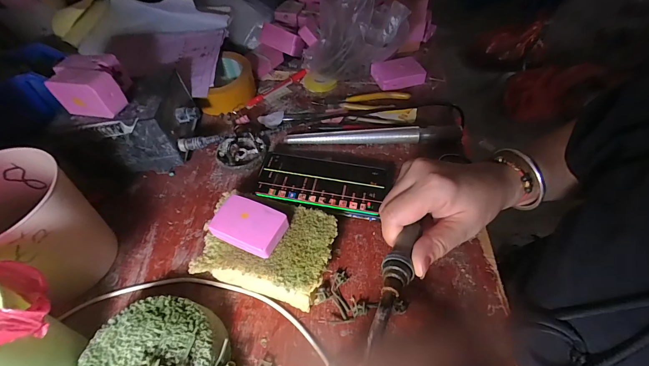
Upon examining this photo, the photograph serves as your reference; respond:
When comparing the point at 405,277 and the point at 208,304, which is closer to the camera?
the point at 405,277

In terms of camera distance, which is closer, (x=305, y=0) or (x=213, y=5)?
(x=213, y=5)

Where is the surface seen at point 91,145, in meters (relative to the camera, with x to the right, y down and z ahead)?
(-0.288, -0.046, 0.391)

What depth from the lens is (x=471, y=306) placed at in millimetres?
306

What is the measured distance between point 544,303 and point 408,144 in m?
0.276

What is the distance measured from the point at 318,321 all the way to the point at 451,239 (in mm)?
151

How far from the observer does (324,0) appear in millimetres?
395

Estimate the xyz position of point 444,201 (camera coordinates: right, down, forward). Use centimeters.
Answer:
(9.1, 1.4, 23.9)

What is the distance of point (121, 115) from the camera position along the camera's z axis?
381 mm

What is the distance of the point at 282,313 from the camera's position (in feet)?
1.003

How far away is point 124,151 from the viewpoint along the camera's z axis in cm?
39.7

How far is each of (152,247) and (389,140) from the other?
333 millimetres

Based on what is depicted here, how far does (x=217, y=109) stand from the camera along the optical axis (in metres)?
0.501

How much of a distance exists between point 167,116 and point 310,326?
30.5cm

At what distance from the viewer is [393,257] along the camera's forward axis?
8.75 inches

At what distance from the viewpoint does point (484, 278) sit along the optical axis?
325 mm

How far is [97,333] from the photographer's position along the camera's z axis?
10.30 inches

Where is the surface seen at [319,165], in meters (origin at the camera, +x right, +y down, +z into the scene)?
(-0.007, -0.023, 0.407)

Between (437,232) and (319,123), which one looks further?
(319,123)

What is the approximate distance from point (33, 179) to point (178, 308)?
0.212 meters

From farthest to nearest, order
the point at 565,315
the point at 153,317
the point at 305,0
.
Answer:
the point at 305,0 > the point at 153,317 > the point at 565,315

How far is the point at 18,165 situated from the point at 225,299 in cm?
24.1

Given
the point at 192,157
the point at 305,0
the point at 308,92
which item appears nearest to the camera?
the point at 192,157
